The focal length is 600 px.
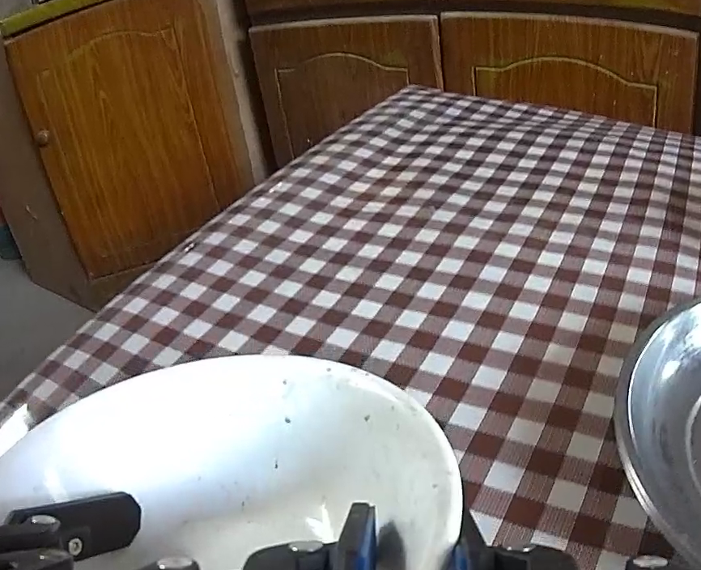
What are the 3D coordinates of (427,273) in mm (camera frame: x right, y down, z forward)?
(52, -8, 403)

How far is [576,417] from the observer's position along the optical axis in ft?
0.922

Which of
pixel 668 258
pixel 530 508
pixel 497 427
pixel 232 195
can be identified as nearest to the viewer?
pixel 530 508

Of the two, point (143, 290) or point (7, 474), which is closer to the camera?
point (7, 474)

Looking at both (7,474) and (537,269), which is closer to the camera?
(7,474)

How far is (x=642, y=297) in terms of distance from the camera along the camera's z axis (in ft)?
1.134

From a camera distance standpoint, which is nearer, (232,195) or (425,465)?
(425,465)

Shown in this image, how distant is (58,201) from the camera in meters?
1.104

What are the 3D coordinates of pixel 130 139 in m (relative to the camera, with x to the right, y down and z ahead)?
(-0.417, -0.284, 1.073)

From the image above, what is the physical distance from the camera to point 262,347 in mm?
363

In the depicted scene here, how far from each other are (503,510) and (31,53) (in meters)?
1.097

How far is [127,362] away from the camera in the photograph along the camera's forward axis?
1.190ft

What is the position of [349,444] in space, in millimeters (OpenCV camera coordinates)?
(-1, 46, 171)

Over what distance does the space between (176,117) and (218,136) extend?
9.0 centimetres

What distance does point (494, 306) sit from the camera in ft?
1.193

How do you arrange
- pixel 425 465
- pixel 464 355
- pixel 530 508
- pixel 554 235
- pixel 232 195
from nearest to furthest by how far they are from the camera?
1. pixel 425 465
2. pixel 530 508
3. pixel 464 355
4. pixel 554 235
5. pixel 232 195

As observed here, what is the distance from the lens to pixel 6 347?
4.159 feet

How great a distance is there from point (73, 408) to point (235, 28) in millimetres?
998

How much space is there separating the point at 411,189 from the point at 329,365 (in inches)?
13.68

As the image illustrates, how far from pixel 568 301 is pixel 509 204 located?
0.436ft

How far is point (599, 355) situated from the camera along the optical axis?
0.313 m

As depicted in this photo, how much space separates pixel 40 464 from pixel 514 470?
0.203 m

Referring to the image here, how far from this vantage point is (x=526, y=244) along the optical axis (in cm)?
41.3
